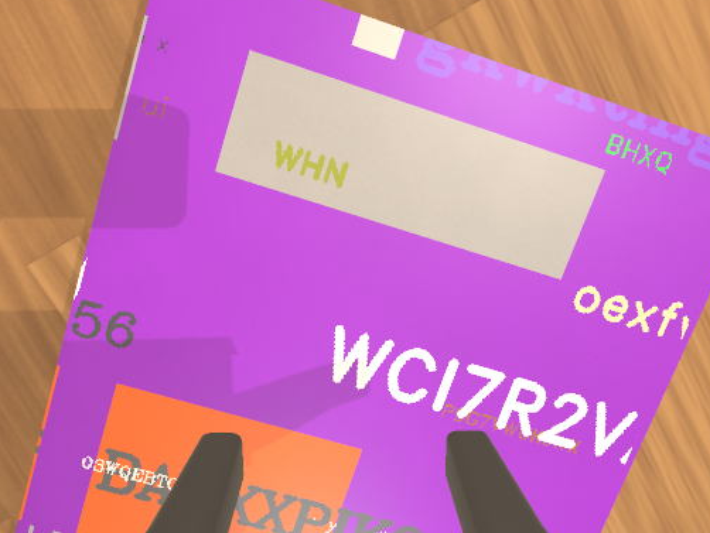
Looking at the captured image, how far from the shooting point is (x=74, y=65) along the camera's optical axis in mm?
163

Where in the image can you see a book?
[364, 289]

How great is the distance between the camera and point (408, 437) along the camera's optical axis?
0.514 feet

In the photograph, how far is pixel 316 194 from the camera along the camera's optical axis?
0.139m

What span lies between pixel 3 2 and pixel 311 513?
6.25 inches

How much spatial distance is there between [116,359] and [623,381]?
12.6cm

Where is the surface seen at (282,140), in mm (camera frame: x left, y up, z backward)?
(16, 28, -136)

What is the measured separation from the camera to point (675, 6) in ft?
0.553

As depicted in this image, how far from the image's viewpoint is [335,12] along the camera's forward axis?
13.0 centimetres

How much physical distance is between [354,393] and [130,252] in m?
0.064

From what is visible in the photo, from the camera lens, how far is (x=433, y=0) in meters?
0.166

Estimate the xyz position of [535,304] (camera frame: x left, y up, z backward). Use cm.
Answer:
(-4.4, -0.9, -15.0)

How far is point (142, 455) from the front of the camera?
15.2 centimetres

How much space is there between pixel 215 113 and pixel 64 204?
67mm

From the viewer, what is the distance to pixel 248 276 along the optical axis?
0.469 ft
